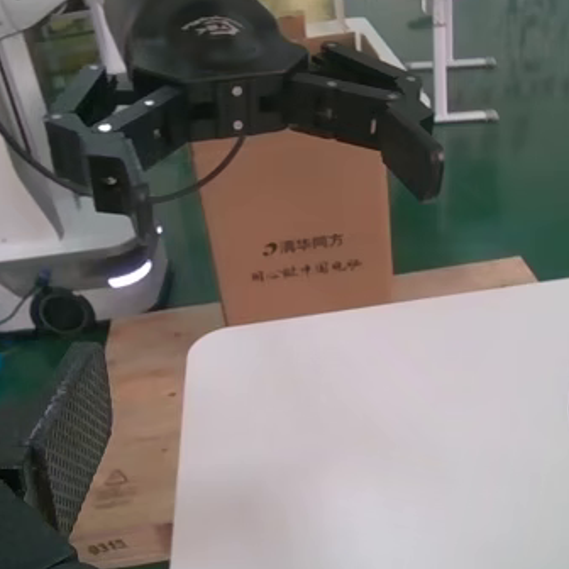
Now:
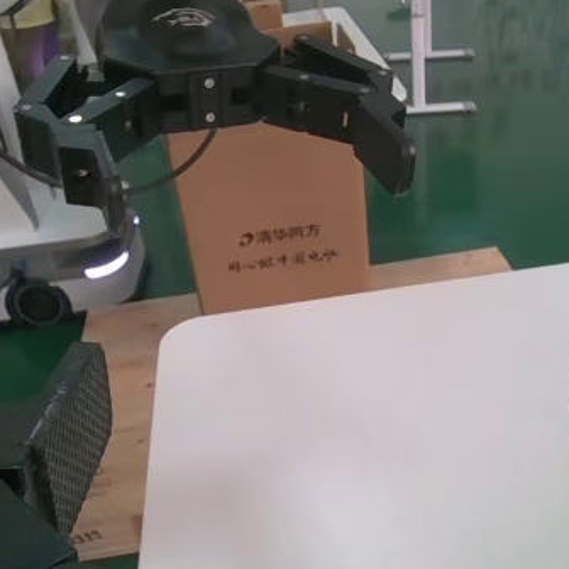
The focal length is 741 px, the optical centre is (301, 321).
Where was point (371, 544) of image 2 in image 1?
[396, 555]
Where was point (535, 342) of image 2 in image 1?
[561, 353]
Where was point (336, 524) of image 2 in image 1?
[360, 534]
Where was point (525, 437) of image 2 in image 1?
[551, 448]
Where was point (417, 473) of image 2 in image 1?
[442, 483]
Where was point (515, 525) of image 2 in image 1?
[541, 537]
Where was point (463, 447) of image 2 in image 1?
[488, 458]
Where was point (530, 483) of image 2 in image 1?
[557, 494]
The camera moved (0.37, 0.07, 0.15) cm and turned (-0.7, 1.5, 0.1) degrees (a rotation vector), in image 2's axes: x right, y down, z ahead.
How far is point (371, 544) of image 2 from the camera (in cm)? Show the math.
Same point in image 1: (396, 555)
Lens distortion: small
Without the rotation = (396, 555) rotated by (0.7, -1.5, -0.1) degrees = (376, 544)
Disparity in x = 376 − 371 = 5 px, too small to triangulate
Depth ≈ 56.7 cm
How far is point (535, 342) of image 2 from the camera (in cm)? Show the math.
Same point in image 1: (561, 353)
Lens distortion: small
Without the rotation = (561, 353) rotated by (0.7, -1.5, -0.1) degrees = (539, 343)
Disparity in x = 539 − 535 = 4 px, too small to triangulate
Depth ≈ 75.2 cm
